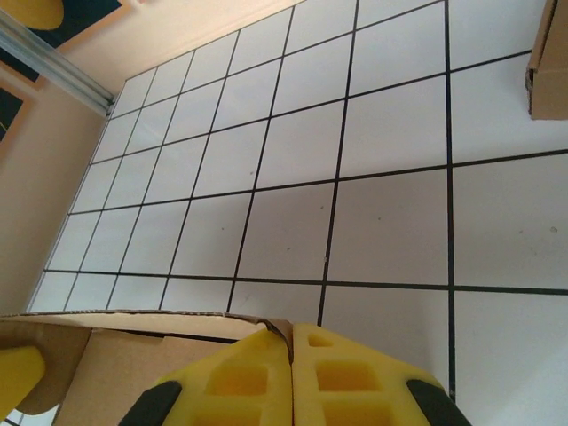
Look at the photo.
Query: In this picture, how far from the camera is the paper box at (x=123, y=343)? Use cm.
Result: 16.8 cm
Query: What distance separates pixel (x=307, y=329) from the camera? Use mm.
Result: 87 mm
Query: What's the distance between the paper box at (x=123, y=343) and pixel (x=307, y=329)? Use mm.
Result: 121 mm
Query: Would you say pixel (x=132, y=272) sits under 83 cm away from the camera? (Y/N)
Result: Y
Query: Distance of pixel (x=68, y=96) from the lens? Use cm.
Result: 71.4 cm
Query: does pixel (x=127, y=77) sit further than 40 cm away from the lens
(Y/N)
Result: Y
